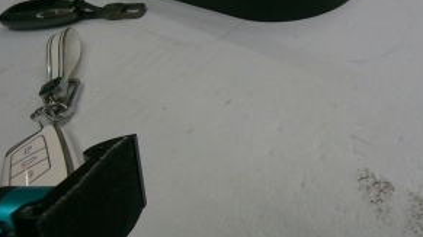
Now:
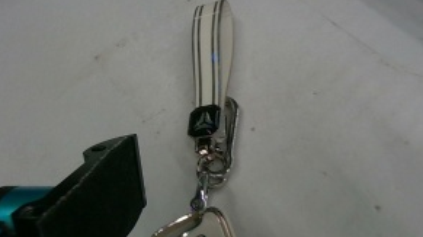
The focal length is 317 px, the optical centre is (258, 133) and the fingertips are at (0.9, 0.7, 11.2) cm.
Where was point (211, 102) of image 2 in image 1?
[57, 77]
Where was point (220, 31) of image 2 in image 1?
[68, 45]
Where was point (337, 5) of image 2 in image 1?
[153, 23]
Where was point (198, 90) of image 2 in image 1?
[49, 74]
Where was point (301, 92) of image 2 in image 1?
[124, 68]
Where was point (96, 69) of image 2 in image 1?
out of view
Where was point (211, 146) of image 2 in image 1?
[53, 97]
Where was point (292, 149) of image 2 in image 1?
[115, 94]
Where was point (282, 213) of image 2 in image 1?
[104, 124]
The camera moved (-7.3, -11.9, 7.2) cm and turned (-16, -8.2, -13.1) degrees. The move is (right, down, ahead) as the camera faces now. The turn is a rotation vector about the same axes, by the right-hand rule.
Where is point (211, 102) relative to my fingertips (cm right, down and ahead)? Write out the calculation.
Match in image 1: (57, 77)
Lens distortion: small
Without the rotation = (57, 77) rotated by (16, 8.2, 13.1) degrees = (126, -55)
Parallax in y = -55 - 102 = -157 px
Pixels from centre = -55 - 133 = -188 px
Depth = (focal length · move down - pixels from centre · move ahead) / parallax = (317 · (-11.9) - (-188) · 7.2) / (-157) = (-3772.3 - (-1353.6)) / (-157) = -2418.7 / (-157) = 15.4 cm
Right of the camera = (x - centre x) · depth / focal length = (211 - 258) · 15.4 / 317 = -2.3 cm
Down from the camera = (y - centre y) · depth / focal length = (102 - 133) · 15.4 / 317 = -1.5 cm
From the fingertips = (right, down, depth) - fingertips = (-2.3, -1.5, 15.4) - (0.9, 0.7, 11.2) = (-3.2, -2.2, 4.2) cm
Between the fingers? no
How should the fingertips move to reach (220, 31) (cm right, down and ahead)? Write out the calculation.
Match in image 1: (68, 45)
Lens distortion: small
Without the rotation = (68, 45) rotated by (16, 8.2, 13.1) degrees = (139, -91)
Parallax in y = -91 - 31 = -122 px
Pixels from centre = -91 - 133 = -224 px
Depth = (focal length · move down - pixels from centre · move ahead) / parallax = (317 · (-11.9) - (-224) · 7.2) / (-122) = (-3772.3 - (-1612.8)) / (-122) = -2159.5 / (-122) = 17.7 cm
Right of the camera = (x - centre x) · depth / focal length = (220 - 258) · 17.7 / 317 = -2.1 cm
Down from the camera = (y - centre y) · depth / focal length = (31 - 133) · 17.7 / 317 = -5.7 cm
From the fingertips = (right, down, depth) - fingertips = (-2.1, -5.7, 17.7) - (0.9, 0.7, 11.2) = (-3.0, -6.4, 6.5) cm
Between the fingers? no
